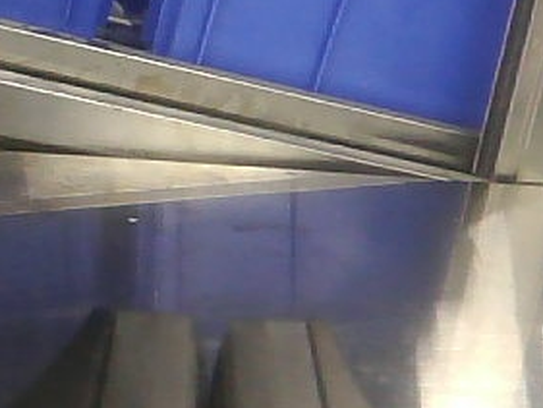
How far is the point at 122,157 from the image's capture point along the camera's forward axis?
67.9 centimetres

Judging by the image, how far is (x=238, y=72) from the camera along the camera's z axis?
29.16 inches

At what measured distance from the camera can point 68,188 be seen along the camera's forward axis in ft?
1.876

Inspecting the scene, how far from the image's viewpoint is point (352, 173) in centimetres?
73.2

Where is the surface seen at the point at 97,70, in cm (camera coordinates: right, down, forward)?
(-12.5, -9.6, 67.7)

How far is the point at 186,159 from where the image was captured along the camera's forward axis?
2.277 ft

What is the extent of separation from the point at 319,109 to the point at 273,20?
7.8 centimetres

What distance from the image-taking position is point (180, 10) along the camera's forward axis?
71.1 cm

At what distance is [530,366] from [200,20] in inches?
14.84

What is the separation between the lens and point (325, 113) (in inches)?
28.95

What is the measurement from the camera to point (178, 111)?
69.6cm

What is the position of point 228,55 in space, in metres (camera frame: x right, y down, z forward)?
(-0.033, -0.116, 0.734)

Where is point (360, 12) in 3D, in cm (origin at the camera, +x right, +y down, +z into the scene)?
(6.9, -14.9, 74.4)

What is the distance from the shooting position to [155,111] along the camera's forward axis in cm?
67.8
